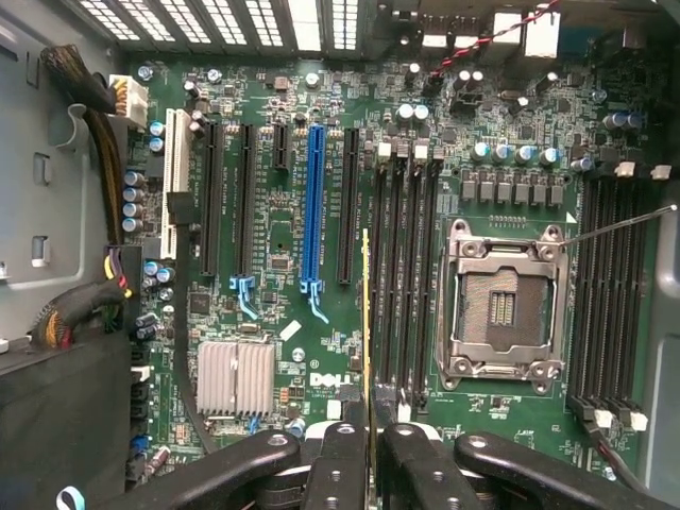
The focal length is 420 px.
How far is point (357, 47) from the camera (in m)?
0.231
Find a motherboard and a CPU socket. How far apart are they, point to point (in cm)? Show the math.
Motherboard: at (465, 170), depth: about 24.9 cm
CPU socket: at (502, 302), depth: about 25.1 cm
Offset in the image plane: about 8.2 cm
Depth offset = 25.1 - 24.9 = 0.2 cm
Distance = sqrt(offset in the image plane^2 + depth offset^2) = sqrt(8.2^2 + 0.2^2) = 8.2 cm
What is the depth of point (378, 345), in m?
0.251
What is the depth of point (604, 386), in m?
0.250
